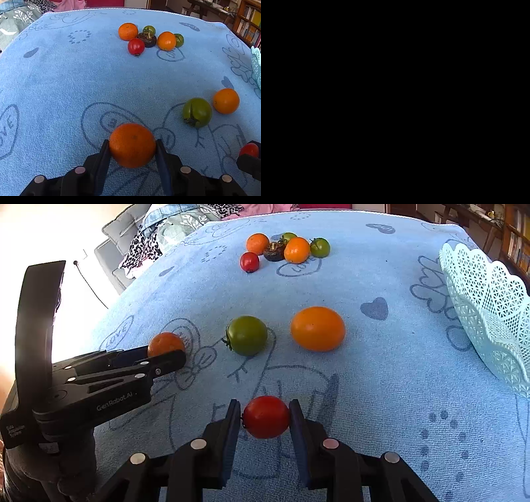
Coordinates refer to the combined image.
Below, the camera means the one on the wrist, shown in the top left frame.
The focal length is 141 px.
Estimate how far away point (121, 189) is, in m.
0.109
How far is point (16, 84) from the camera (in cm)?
15.9
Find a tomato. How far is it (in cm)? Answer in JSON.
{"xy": [249, 150], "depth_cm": 10.6}
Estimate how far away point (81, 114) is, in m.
0.148
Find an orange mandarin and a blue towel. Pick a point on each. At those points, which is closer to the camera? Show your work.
Orange mandarin: at (132, 145), depth ≈ 10.5 cm
Blue towel: at (43, 93), depth ≈ 15.7 cm
Compare the depths: 10.5 < 15.7
Closer: orange mandarin
